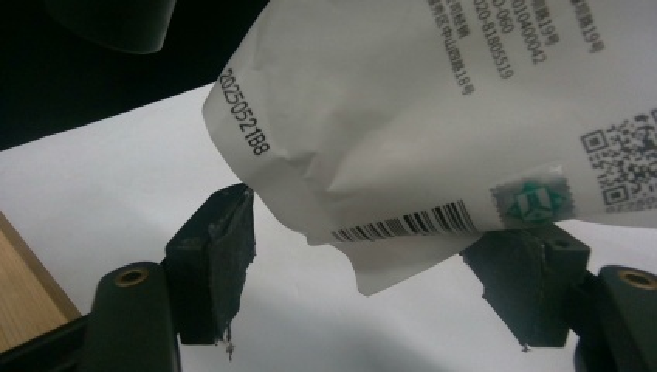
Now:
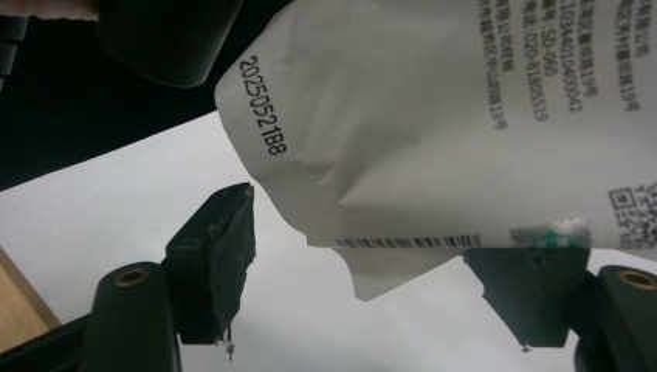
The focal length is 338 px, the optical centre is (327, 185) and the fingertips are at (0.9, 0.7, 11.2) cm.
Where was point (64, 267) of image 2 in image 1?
[56, 224]
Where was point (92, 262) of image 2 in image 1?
[84, 221]
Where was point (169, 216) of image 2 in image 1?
[164, 179]
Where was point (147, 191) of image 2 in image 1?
[144, 155]
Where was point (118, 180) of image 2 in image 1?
[115, 144]
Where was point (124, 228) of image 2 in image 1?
[118, 189]
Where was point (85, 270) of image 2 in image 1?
[78, 228]
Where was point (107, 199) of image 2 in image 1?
[103, 161]
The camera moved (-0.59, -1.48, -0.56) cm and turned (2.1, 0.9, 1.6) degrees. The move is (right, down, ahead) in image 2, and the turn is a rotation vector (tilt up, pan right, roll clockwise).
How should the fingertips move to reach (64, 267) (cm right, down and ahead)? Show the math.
In image 1: (56, 224)
Lens distortion: small
Without the rotation = (56, 224) rotated by (-2.1, -0.9, -1.6) degrees = (47, 245)
Parallax in y = 245 - 267 = -22 px
Pixels from centre = 245 - 185 = 60 px
Depth = (focal length * move down - pixels from centre * move ahead) / parallax = (338 * (-1.48) - 60 * (-0.56)) / (-22) = (-500.24 - (-33.6)) / (-22) = -466.64 / (-22) = 21.2 cm
Right of the camera ~ -16.7 cm
Down from the camera ~ 5.2 cm
From the fingertips = (right, down, depth) - fingertips = (-16.7, 5.2, 21.2) - (0.9, 0.7, 11.2) = (-17.6, 4.5, 10.0) cm
Is that point where the fingertips would close? no
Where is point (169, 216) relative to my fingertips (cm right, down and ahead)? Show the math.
In image 1: (164, 179)
Lens distortion: small
Without the rotation = (164, 179) rotated by (-2.1, -0.9, -1.6) degrees = (157, 196)
Parallax in y = 196 - 216 = -20 px
Pixels from centre = 196 - 185 = 11 px
Depth = (focal length * move down - pixels from centre * move ahead) / parallax = (338 * (-1.48) - 11 * (-0.56)) / (-20) = (-500.24 - (-6.16)) / (-20) = -494.08 / (-20) = 24.7 cm
Right of the camera = (x - centre x) * depth / focal length = (169 - 327) * 24.7 / 338 = -11.5 cm
Down from the camera = (y - centre y) * depth / focal length = (216 - 185) * 24.7 / 338 = 2.3 cm
From the fingertips = (right, down, depth) - fingertips = (-11.5, 2.3, 24.7) - (0.9, 0.7, 11.2) = (-12.4, 1.6, 13.5) cm
Is that point where the fingertips would close? no
